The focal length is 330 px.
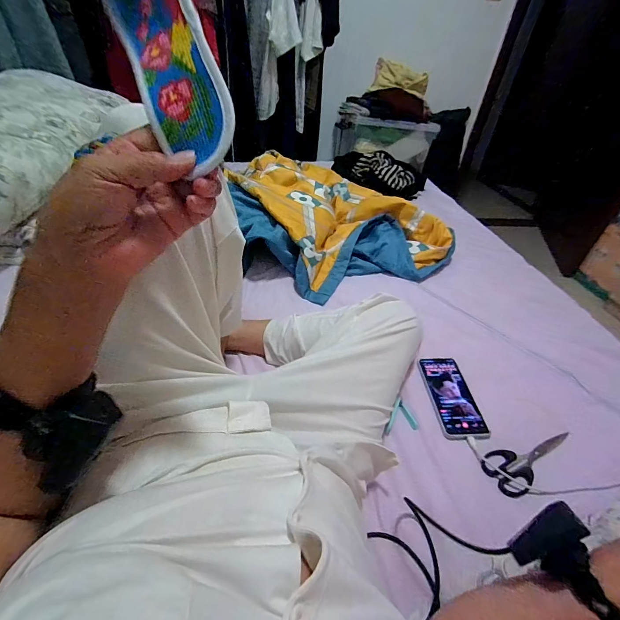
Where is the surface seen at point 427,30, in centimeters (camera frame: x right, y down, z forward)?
(67.2, -159.4, 186.1)

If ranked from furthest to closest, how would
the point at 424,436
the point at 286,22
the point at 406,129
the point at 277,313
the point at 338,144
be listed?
the point at 338,144 → the point at 406,129 → the point at 286,22 → the point at 277,313 → the point at 424,436

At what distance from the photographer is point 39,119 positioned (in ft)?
2.625

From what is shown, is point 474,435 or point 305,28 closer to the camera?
point 474,435

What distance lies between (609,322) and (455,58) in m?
1.823

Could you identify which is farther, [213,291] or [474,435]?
[474,435]

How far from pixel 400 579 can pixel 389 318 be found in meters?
0.361

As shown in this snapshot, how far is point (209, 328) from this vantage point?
382 mm

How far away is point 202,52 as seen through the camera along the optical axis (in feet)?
0.686

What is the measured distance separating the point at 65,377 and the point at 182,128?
0.195m

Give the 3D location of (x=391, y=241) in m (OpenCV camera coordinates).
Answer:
(0.224, -0.188, 0.896)

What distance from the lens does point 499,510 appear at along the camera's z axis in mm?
456

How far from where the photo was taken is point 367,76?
2031mm

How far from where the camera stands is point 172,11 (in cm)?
21.9

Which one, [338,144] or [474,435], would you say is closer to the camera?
[474,435]

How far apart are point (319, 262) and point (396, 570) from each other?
648 mm

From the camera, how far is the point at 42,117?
80.0 centimetres

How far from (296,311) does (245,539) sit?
1.911 feet

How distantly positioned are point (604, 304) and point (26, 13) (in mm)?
3029

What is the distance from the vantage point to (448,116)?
6.936 ft

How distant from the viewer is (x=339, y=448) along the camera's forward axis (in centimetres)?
39.7

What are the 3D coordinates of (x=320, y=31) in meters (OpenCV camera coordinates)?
(0.048, -1.225, 1.437)

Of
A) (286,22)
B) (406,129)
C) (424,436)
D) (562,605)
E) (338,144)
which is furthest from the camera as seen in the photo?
(338,144)
